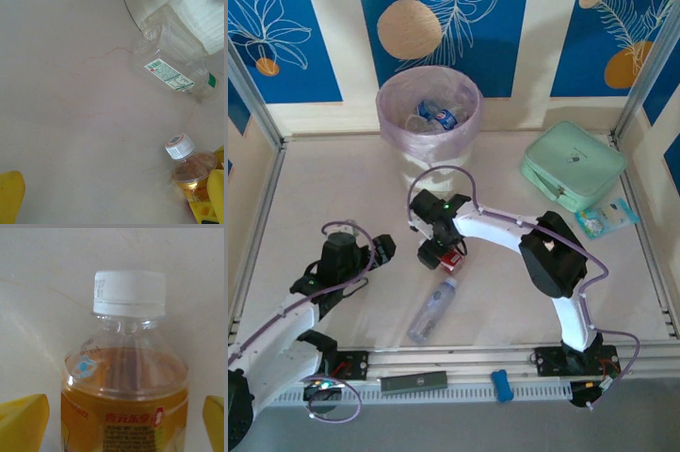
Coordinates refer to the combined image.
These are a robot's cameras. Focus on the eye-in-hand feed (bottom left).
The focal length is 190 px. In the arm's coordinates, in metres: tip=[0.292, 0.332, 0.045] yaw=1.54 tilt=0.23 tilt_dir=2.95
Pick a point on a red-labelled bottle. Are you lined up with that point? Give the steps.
Red-labelled bottle: at (124, 380)
Spot straight below the gripper: (126, 403)
Gap right in the image ≈ -0.001 m
Gap up in the image ≈ 0.022 m
Image right, in the arm's axes = (cos(yaw), sin(yaw)) = (cos(1.54), sin(1.54)) = (0.031, 1.000)
Image up, in the arm's axes = (-sin(yaw), cos(yaw)) = (-1.000, 0.031)
Move = gap right × image right + gap up × image up = -0.001 × (0.031, 1.000) + 0.022 × (-1.000, 0.031) = (-0.022, 0.000) m
Goal = tip + move = (0.292, 0.332) + (-0.022, 0.000) = (0.270, 0.332) m
Distance to move = √((-0.022)² + 0.000²) = 0.022 m
Lined up (within 0.02 m)? 0.022 ≥ 0.02, so no
